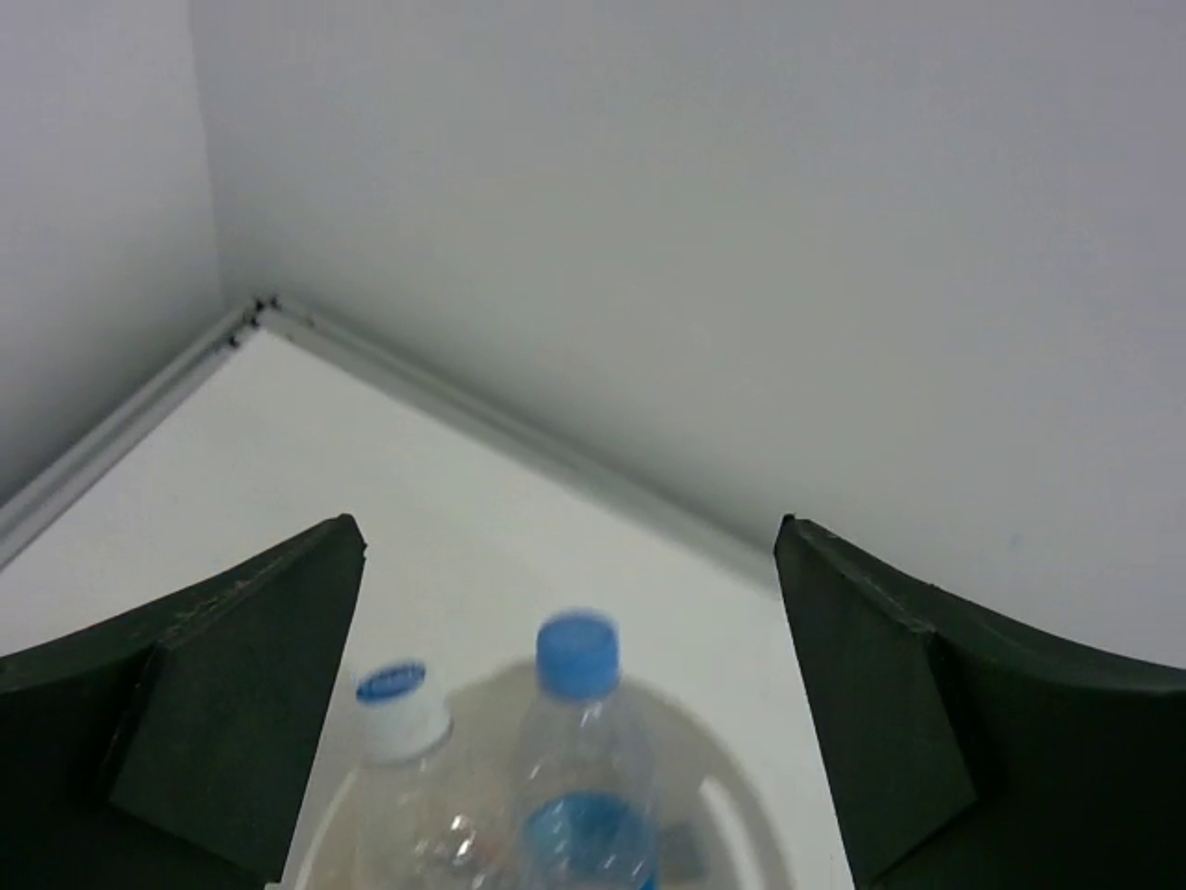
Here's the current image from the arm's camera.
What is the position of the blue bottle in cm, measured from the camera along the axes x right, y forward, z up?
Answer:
-1.3, 31.7, -12.5
